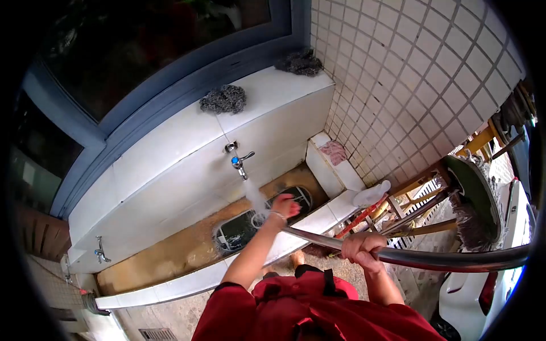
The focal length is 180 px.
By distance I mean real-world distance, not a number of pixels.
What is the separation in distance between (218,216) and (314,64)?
854 millimetres

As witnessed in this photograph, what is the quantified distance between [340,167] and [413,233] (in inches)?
18.61

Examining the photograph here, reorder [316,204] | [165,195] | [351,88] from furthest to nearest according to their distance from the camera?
[316,204], [165,195], [351,88]

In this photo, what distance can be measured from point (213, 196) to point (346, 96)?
679mm

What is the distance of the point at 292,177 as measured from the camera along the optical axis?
3.153 ft

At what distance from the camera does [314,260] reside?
1212mm

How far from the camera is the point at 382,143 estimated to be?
45.2cm

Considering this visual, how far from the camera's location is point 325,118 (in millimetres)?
696

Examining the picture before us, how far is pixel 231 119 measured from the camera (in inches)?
18.54

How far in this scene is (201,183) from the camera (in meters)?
0.611

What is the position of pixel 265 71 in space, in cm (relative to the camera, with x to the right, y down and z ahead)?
(-3.2, -30.1, 49.8)

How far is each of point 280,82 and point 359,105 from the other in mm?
251

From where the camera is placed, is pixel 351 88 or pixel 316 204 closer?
pixel 351 88

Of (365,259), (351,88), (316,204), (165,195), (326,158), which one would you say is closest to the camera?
(365,259)

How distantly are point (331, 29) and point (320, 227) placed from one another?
2.143 ft

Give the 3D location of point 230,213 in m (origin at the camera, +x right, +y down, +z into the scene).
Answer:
(-0.245, 0.253, 0.891)

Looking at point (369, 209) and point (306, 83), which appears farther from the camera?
point (369, 209)

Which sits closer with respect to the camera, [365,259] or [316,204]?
[365,259]

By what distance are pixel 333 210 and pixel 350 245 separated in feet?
1.245

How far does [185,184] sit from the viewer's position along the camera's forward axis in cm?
56.3

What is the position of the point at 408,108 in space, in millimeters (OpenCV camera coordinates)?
(308, -133, 303)

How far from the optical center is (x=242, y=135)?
1.658ft

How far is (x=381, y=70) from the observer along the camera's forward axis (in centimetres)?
31.5
